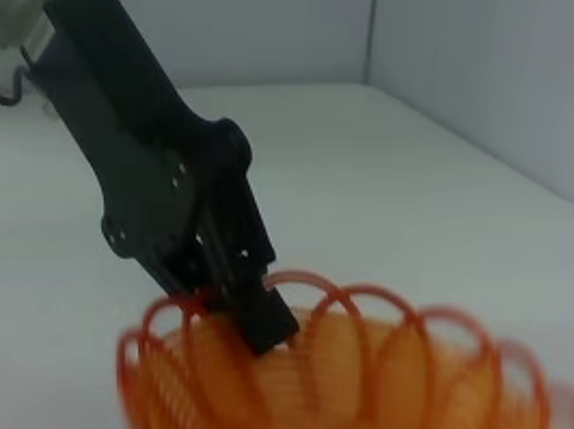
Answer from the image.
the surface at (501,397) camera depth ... 43.6 cm.
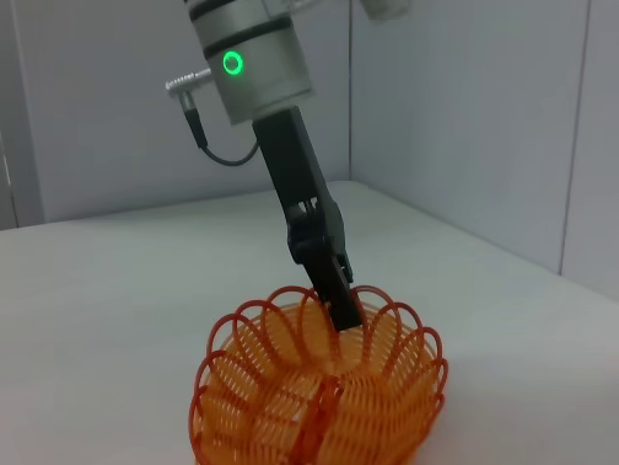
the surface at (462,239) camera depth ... 76.2 cm.
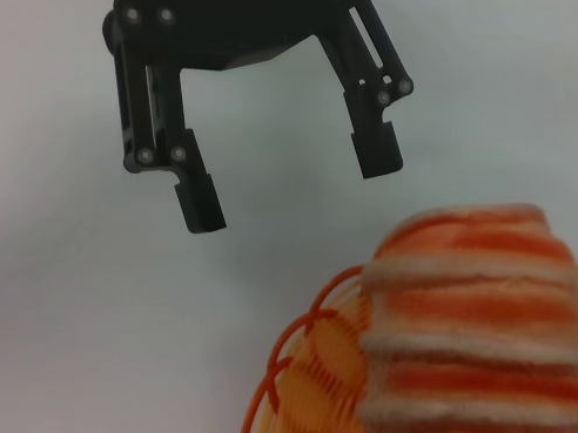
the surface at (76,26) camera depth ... 39.7 cm.
